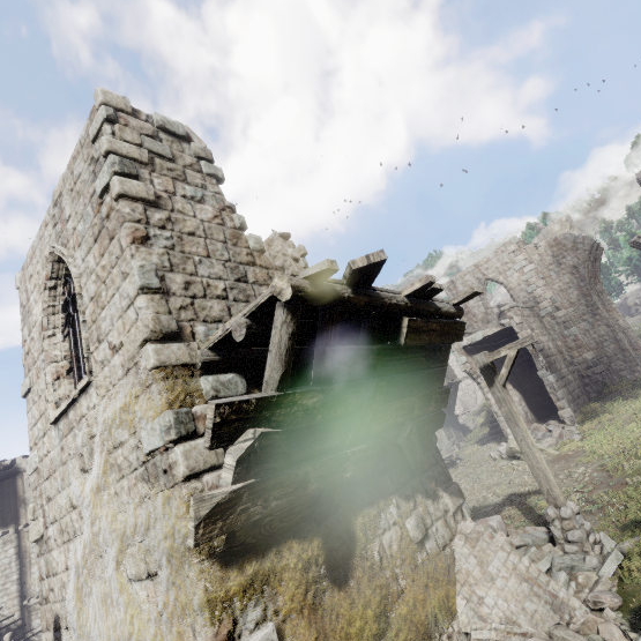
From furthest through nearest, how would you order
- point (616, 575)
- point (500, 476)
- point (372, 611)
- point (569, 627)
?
point (500, 476) → point (616, 575) → point (569, 627) → point (372, 611)

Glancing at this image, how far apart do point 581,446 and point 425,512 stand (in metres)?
11.5

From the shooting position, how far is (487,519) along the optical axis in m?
9.63

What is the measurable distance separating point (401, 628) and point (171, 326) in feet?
17.4

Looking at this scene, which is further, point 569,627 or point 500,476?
point 500,476

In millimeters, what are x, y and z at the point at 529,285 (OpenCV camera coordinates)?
(13459, -2231, 23236)

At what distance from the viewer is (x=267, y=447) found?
13.1 feet

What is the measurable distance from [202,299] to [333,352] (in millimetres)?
2326

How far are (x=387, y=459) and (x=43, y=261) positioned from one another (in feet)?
27.3

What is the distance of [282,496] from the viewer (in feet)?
14.9

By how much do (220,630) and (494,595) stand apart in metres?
5.03

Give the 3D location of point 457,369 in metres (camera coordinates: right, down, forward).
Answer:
(25.91, 9.08, 68.76)

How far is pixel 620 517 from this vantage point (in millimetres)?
8661

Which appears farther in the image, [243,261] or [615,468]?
[615,468]

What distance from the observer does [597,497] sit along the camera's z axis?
976 cm

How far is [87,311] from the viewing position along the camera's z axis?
6.34 m

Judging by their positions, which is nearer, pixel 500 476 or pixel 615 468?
pixel 615 468

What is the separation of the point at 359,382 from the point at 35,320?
763cm

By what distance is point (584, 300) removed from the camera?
846 inches

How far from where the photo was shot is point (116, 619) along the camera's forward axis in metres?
5.07

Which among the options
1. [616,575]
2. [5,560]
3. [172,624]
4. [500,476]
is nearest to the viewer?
[172,624]

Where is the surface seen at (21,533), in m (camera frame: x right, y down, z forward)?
(-13.24, 9.42, 17.10)

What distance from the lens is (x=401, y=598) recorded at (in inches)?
218
